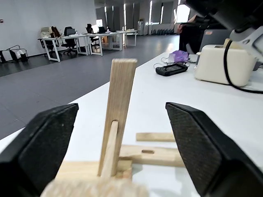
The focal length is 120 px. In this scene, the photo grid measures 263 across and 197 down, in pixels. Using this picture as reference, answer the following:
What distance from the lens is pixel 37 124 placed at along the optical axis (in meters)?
0.060

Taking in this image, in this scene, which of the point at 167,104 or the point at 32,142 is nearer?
the point at 32,142

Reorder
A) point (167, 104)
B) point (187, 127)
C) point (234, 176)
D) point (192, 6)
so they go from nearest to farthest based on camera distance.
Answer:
point (234, 176)
point (187, 127)
point (167, 104)
point (192, 6)

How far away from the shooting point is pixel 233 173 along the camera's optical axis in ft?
0.147

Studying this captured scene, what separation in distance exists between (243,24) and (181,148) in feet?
0.537

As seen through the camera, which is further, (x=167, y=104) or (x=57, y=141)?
(x=167, y=104)

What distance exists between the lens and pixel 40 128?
59 millimetres

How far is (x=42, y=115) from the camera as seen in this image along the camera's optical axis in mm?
66

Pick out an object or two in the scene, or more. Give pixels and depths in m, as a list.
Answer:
- tall leg (119, 119): 0.148 m

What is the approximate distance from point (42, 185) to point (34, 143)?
2.3cm

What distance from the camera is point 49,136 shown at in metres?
0.064

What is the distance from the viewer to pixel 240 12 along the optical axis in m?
0.129

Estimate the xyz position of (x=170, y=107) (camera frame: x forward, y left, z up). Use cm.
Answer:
(9.2, -3.0, -0.3)

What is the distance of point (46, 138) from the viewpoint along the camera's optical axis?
0.062 m

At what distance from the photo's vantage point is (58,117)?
0.070 meters

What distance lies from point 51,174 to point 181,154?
7.5 centimetres

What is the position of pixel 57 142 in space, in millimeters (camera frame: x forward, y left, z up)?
(71, 41, -23)
